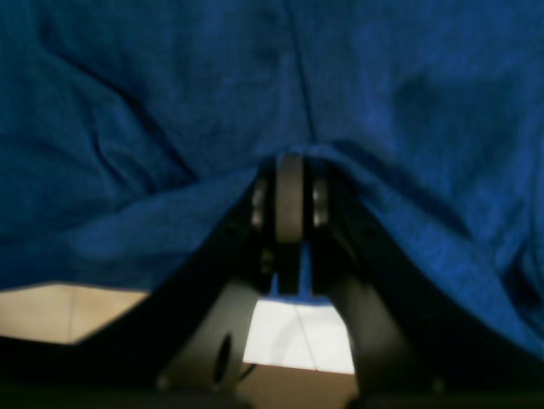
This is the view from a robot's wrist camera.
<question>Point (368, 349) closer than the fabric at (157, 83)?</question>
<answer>Yes</answer>
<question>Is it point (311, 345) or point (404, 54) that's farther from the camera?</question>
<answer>point (311, 345)</answer>
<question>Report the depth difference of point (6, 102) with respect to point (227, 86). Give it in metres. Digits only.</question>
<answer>0.041</answer>
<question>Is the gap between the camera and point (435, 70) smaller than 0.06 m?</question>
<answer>No</answer>
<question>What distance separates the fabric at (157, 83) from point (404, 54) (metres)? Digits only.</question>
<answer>0.100</answer>
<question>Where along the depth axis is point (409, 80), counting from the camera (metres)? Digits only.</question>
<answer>0.110</answer>
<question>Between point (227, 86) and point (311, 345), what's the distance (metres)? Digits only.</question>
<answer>0.164</answer>
